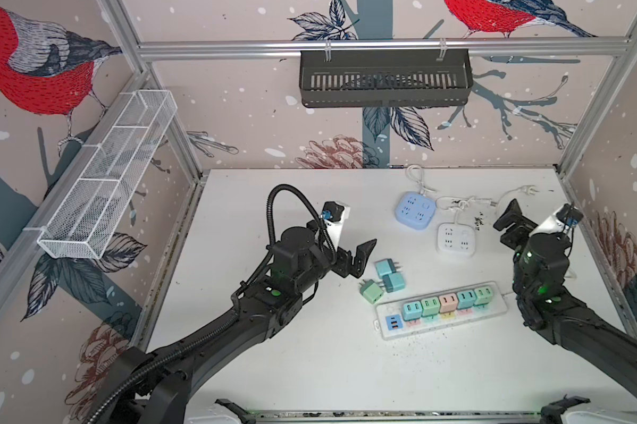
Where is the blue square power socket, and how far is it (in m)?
(413, 209), 1.089 m
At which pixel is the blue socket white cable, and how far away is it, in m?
(421, 187), 1.165 m
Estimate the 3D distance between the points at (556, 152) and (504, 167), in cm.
16.2
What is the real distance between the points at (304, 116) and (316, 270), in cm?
57.7
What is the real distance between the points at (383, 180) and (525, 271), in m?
0.624
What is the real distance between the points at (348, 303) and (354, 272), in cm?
22.7
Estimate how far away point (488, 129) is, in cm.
117.4
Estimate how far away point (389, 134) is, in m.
1.185
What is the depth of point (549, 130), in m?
1.169
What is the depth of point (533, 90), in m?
1.070
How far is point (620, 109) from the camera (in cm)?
102.0
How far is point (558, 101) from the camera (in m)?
1.085
